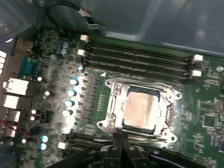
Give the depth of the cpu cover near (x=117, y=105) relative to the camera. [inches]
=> 7.0 in
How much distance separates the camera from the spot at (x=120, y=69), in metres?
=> 0.188 m
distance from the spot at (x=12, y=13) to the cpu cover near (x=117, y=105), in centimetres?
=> 14.2 cm
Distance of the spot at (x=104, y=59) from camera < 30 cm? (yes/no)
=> yes
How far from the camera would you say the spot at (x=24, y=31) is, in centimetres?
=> 16.9 cm
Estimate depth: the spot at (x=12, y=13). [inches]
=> 4.8 in
